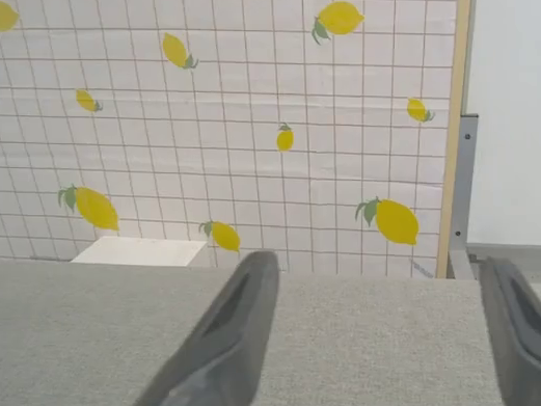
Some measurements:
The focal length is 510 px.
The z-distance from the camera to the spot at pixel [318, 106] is eighty-one centimetres.
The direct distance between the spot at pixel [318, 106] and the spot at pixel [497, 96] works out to thirty-five centimetres.
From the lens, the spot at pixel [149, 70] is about eighty-six centimetres away.
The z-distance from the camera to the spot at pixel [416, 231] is eighty-four centimetres.
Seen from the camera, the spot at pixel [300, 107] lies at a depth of eighty-one centimetres.
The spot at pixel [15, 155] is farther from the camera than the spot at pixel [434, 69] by twenty-five centimetres.
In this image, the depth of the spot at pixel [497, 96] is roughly eighty-eight centimetres.
